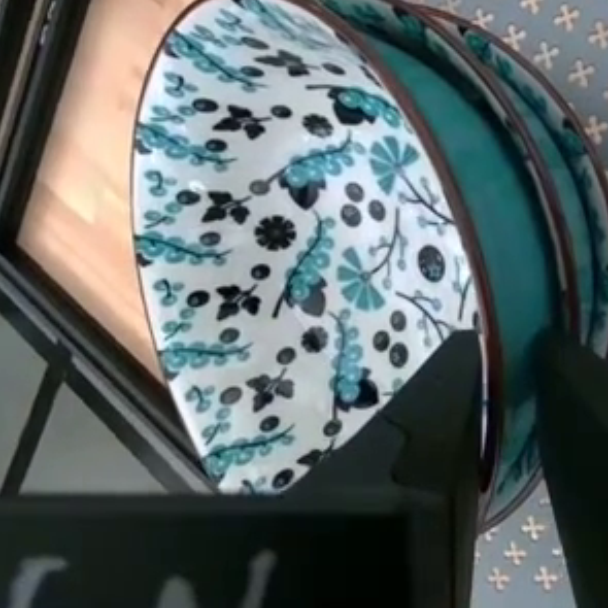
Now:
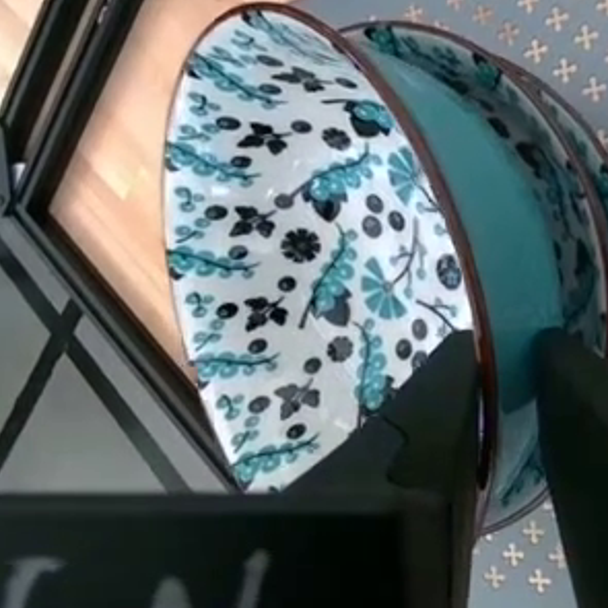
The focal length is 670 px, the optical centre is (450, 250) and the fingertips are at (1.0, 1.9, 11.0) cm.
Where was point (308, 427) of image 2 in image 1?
[281, 419]
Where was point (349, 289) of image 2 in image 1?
[325, 278]
